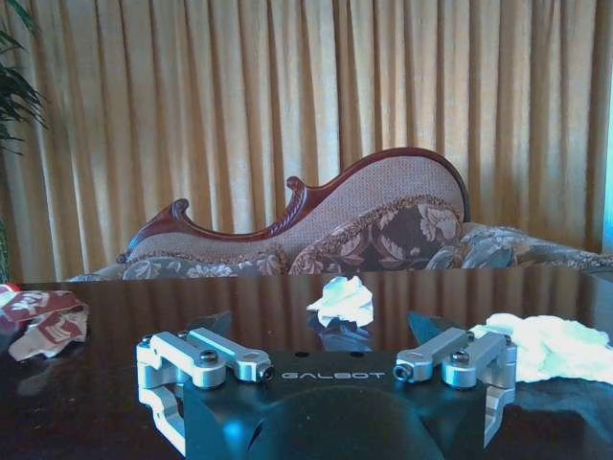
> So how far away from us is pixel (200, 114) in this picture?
About 2267 millimetres.
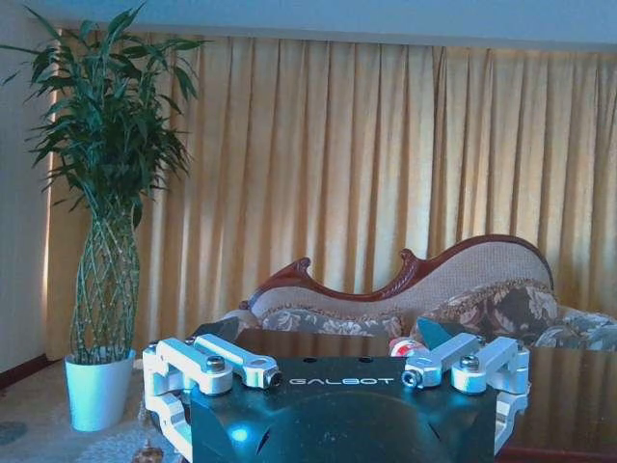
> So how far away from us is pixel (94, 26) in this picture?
About 2410 millimetres.
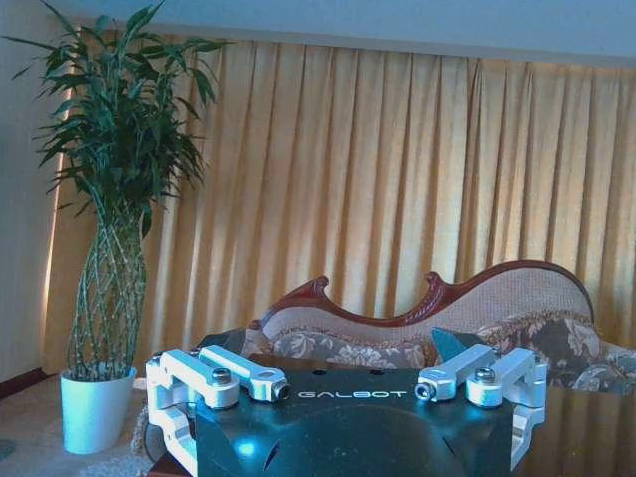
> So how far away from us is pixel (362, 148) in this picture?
About 2542 millimetres.
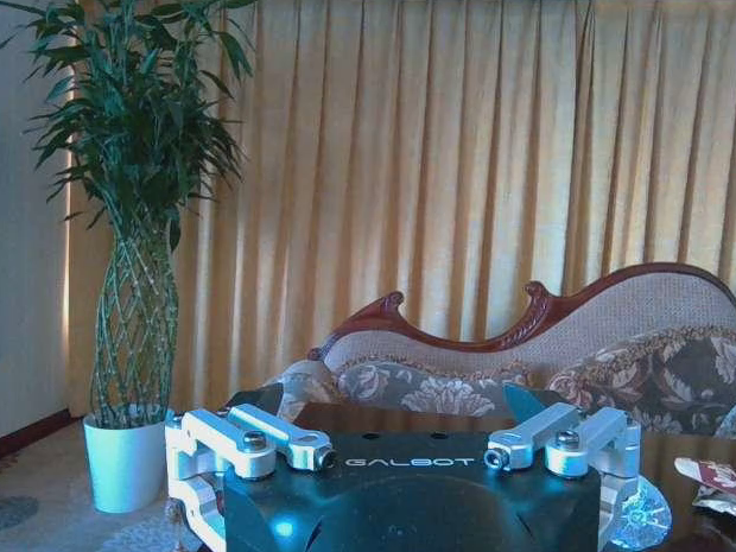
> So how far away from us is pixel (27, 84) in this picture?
About 2213 millimetres.
